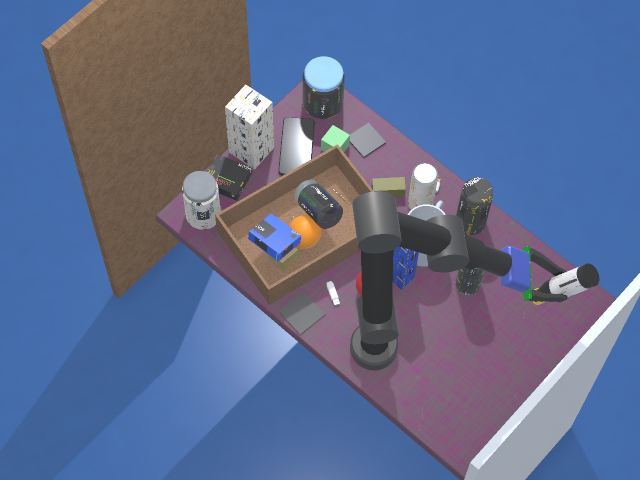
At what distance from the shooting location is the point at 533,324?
288.0 centimetres

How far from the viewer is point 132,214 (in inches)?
135.85

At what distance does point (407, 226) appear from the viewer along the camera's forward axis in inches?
93.35

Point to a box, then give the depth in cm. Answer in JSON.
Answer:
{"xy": [250, 126], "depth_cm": 287.4}

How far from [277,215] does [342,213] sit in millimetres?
163

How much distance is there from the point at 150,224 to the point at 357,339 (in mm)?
930

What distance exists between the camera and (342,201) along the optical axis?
9.828 ft

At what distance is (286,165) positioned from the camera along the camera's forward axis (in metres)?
3.026

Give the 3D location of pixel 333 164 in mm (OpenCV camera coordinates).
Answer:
(29, -160, 3027)

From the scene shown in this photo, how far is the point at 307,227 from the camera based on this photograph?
2.890 meters

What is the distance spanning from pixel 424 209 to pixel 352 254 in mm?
180

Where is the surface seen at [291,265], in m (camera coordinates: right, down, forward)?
(-0.058, 0.052, 2.929)

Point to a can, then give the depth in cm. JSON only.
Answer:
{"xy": [423, 185], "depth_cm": 287.0}

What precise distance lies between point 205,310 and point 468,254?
1.332 m

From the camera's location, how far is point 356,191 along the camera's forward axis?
3007 millimetres

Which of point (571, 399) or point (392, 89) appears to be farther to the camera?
point (392, 89)

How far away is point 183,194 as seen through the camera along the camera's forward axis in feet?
9.425

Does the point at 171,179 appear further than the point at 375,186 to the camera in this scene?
Yes

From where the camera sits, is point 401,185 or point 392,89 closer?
point 401,185
